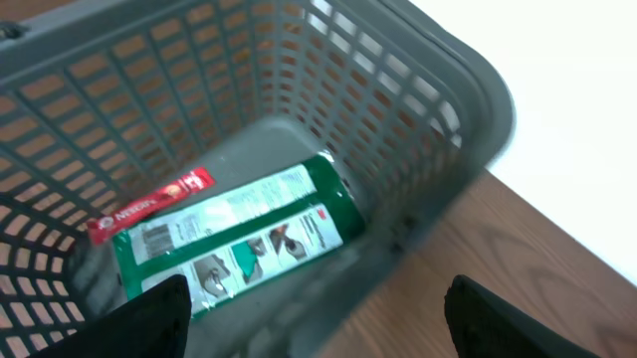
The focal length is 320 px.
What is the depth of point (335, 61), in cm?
36.6
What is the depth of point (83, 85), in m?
0.276
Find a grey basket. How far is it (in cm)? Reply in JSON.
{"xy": [231, 86], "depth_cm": 40.9}
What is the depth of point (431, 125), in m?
0.315
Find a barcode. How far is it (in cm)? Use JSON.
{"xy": [157, 240], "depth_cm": 40.2}
